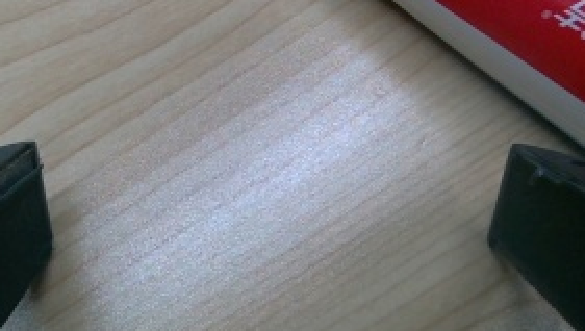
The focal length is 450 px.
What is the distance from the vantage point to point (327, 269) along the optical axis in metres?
0.096

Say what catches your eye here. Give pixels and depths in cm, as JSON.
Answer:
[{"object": "tube", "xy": [550, 11], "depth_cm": 9.6}]

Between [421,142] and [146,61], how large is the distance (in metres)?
0.070

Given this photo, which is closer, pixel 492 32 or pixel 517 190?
pixel 517 190

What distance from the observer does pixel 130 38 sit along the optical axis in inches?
4.42

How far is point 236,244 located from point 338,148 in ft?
0.108

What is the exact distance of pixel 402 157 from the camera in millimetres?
109

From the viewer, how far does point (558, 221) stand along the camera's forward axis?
0.075 metres

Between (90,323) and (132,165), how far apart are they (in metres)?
0.035

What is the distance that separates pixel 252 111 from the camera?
10.9 cm

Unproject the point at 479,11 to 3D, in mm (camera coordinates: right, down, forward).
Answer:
(40, -33, 103)

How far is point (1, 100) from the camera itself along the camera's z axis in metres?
0.101

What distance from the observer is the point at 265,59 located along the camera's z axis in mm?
115

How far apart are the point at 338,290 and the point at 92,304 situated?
50 mm

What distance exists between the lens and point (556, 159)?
80 millimetres

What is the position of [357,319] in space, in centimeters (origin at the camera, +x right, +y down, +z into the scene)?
(1.3, 3.1, 9.3)

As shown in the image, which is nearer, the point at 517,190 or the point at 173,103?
the point at 517,190
